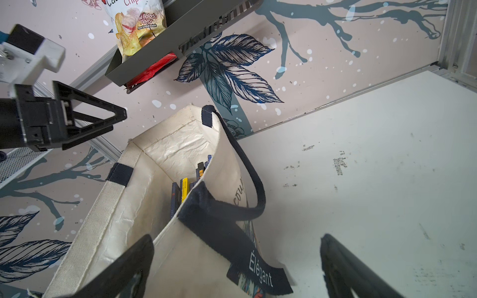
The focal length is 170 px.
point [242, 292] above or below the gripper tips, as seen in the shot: below
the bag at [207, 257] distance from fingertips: 3.6 inches
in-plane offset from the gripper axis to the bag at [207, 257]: 1.2 inches left, 3.0 inches down
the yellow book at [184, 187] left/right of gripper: left
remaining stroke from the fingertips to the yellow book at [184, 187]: 8.6 inches
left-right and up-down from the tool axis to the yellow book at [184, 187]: 4.5 inches left, 5.7 inches down
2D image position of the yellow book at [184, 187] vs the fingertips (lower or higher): higher
